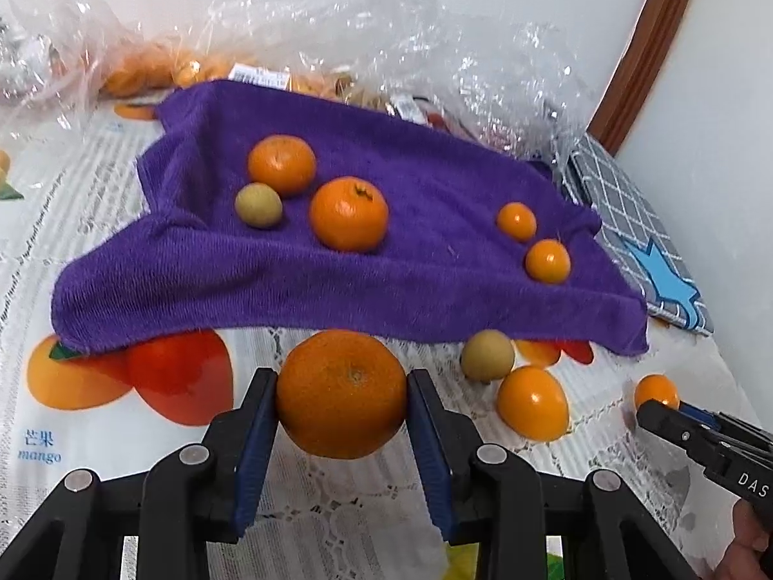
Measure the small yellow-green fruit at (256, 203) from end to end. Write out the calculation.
Physical size ≈ 2.6 cm
Opposite edges: (242, 188), (276, 223)
Apparent size = sqrt((276 - 242)^2 + (223 - 188)^2) = 49 px
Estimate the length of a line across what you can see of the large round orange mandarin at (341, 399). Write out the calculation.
Physical size ≈ 3.8 cm
Opposite edges: (341, 330), (341, 459)
Apparent size = 459 - 330 = 129 px
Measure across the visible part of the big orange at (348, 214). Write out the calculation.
Physical size ≈ 4.2 cm
Opposite edges: (310, 208), (387, 221)
Apparent size = sqrt((387 - 310)^2 + (221 - 208)^2) = 78 px
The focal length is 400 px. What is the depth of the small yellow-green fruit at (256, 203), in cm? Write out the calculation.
Depth = focal length * physical size / apparent size = 400 * 2.6 / 49 = 21.2 cm
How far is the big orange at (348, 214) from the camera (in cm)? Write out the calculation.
Depth = focal length * physical size / apparent size = 400 * 4.2 / 78 = 21.5 cm
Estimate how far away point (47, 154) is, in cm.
20.5
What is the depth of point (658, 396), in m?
0.18
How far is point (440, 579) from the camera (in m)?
0.11
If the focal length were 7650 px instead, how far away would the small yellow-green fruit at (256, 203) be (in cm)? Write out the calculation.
Depth = focal length * physical size / apparent size = 7650 * 2.6 / 49 = 405.9 cm
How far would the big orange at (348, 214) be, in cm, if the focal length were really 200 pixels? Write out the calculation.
Depth = focal length * physical size / apparent size = 200 * 4.2 / 78 = 10.8 cm
